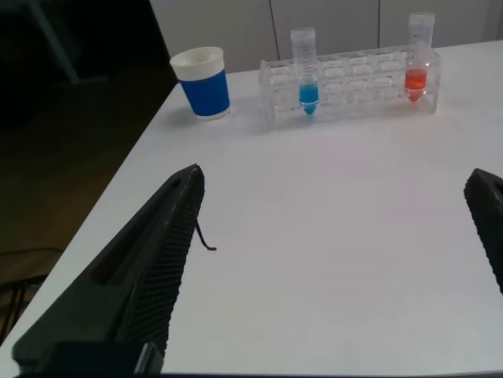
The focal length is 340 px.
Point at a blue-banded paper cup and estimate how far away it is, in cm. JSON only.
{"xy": [198, 65], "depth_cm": 47.1}
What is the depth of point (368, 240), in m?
0.318
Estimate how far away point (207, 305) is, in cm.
28.7
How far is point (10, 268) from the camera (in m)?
1.450
